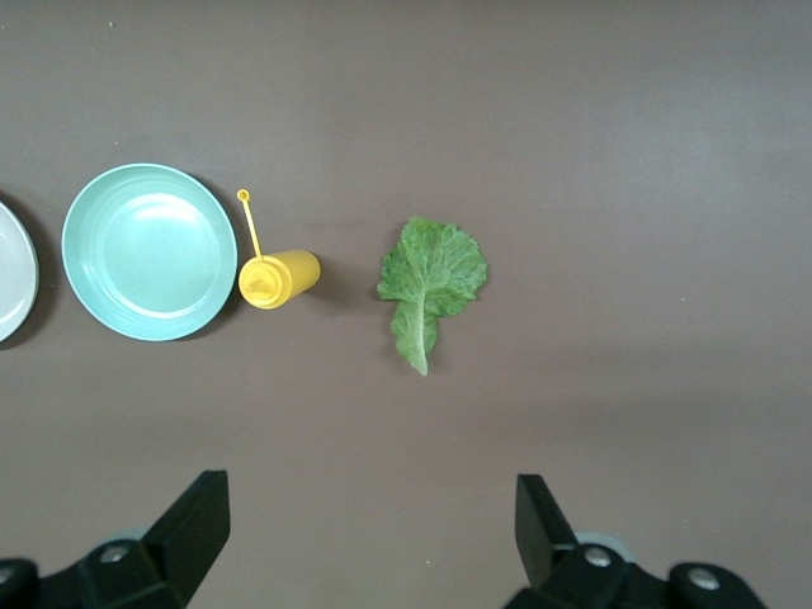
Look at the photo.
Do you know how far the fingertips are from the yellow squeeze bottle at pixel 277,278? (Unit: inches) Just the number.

11.5

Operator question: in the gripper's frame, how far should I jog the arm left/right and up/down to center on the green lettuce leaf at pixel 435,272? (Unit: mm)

right by 45 and up by 53

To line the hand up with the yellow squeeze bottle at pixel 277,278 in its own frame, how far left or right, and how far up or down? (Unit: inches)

left by 3.9 and up by 2.1

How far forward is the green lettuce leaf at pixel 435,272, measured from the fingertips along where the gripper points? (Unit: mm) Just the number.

397

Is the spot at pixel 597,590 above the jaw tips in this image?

no

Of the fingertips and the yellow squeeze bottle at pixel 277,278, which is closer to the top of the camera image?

the yellow squeeze bottle at pixel 277,278

